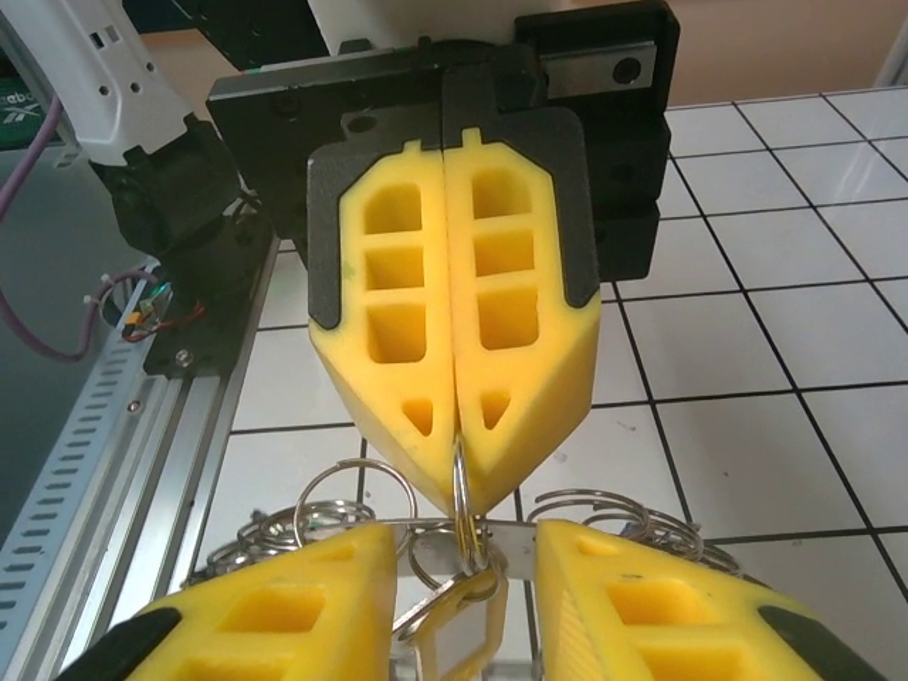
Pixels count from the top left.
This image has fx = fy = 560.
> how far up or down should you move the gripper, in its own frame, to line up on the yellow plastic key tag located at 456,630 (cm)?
2.6 down
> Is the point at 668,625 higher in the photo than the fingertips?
no
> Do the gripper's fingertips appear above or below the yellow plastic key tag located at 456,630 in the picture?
above
